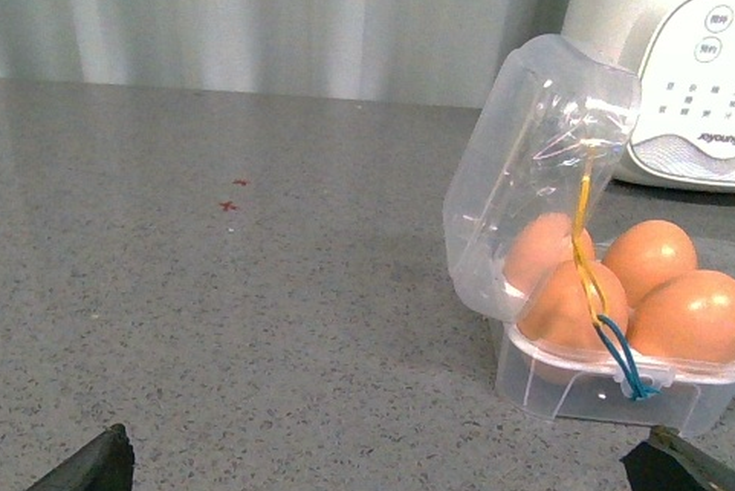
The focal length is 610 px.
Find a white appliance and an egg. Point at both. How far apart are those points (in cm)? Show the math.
White appliance: pixel (712, 20), depth: about 42.0 cm
Egg: pixel (699, 317), depth: about 23.5 cm
Difference across the image: about 24.1 cm
Depth difference = 42.0 - 23.5 = 18.5 cm
Total distance = sqrt(difference across the image^2 + depth difference^2) = sqrt(24.1^2 + 18.5^2) = 30.4 cm
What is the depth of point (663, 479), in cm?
9.2
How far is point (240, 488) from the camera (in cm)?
21.9
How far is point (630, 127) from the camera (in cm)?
19.8
